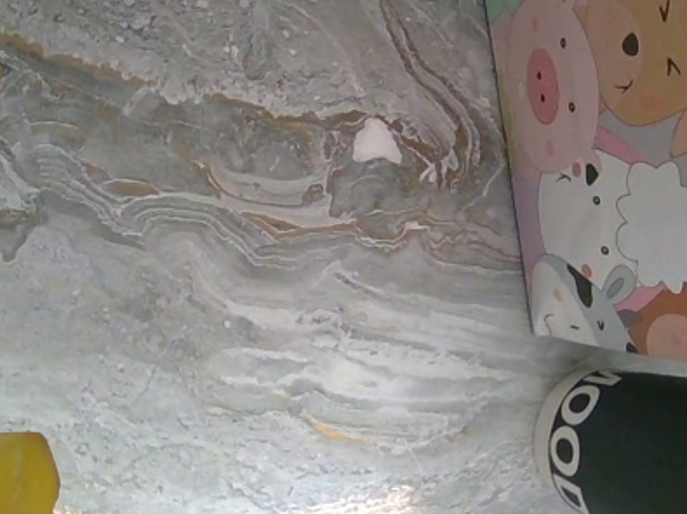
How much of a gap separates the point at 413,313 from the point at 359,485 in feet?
0.230

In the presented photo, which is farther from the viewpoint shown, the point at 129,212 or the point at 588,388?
the point at 588,388

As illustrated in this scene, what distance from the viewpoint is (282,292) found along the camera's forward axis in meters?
0.254

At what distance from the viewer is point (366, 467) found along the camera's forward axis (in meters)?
0.273

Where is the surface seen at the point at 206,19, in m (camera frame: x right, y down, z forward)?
(-0.048, -0.083, 0.236)

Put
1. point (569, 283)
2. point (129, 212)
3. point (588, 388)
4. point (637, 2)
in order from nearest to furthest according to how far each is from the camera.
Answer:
1. point (637, 2)
2. point (129, 212)
3. point (569, 283)
4. point (588, 388)

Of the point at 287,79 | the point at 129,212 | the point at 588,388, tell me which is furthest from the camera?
the point at 588,388

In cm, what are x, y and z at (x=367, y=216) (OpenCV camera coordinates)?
(1.0, -1.6, 26.8)

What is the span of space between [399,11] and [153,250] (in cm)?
13.5

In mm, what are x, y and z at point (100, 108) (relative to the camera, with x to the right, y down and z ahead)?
(-79, -48, 223)

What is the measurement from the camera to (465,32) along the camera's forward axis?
0.931 feet

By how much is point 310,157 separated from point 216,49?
0.051 meters

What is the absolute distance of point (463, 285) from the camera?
0.289 meters

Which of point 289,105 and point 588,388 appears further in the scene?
point 588,388

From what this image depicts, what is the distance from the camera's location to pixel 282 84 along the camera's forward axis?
25.0 cm

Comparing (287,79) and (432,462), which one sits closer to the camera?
(287,79)

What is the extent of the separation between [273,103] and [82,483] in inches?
5.63

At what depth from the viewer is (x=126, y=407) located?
23.2cm

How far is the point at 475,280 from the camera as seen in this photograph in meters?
0.292

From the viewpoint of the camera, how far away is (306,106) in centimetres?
25.5

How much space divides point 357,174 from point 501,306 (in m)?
0.090

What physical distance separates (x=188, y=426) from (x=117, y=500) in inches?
1.25

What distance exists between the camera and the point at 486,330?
29.6cm
